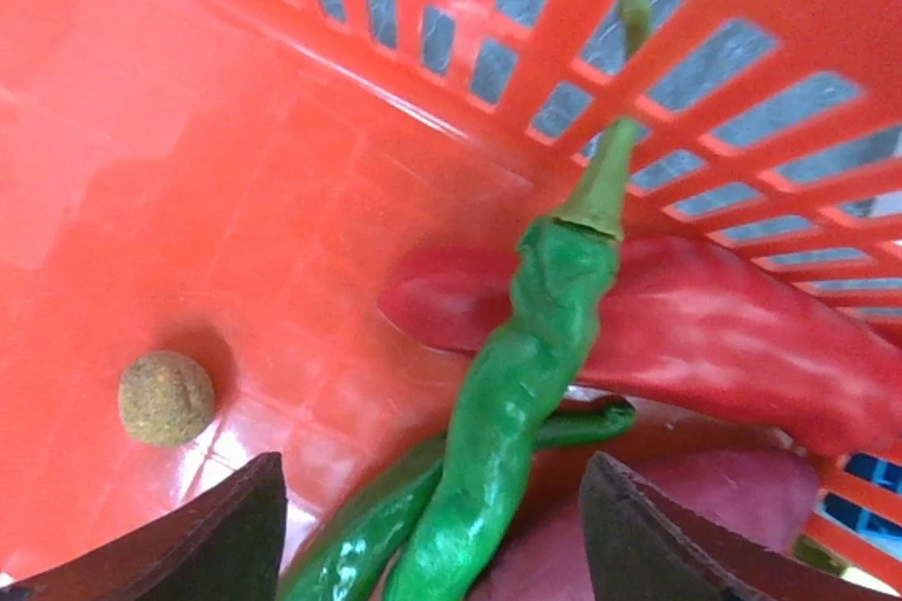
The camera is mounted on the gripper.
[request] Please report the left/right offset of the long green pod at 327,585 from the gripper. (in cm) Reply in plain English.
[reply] The side-to-side move that centers the gripper on the long green pod at 327,585 is 3.1 cm to the left.
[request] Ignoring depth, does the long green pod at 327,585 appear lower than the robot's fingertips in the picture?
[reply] Yes.
